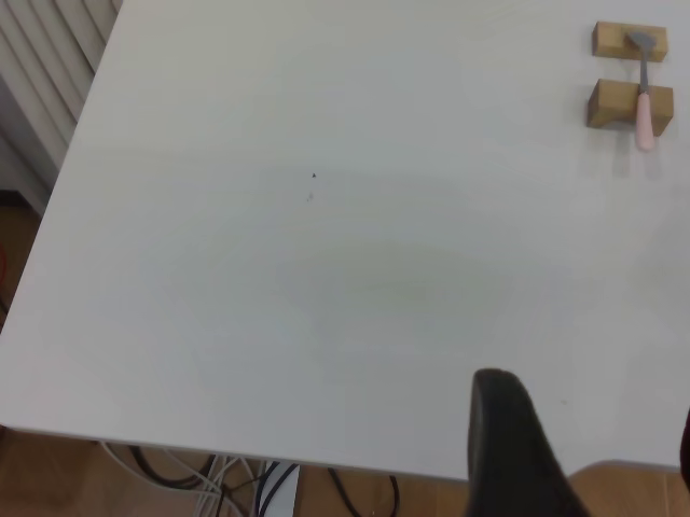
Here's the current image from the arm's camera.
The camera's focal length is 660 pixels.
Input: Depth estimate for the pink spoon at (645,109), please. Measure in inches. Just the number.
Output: 21.0
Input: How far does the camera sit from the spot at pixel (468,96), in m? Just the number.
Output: 0.586
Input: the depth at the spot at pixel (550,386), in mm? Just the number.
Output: 471
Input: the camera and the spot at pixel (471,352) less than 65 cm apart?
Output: yes
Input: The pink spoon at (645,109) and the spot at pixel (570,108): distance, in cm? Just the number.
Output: 6.3
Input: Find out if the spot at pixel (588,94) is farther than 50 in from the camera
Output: no
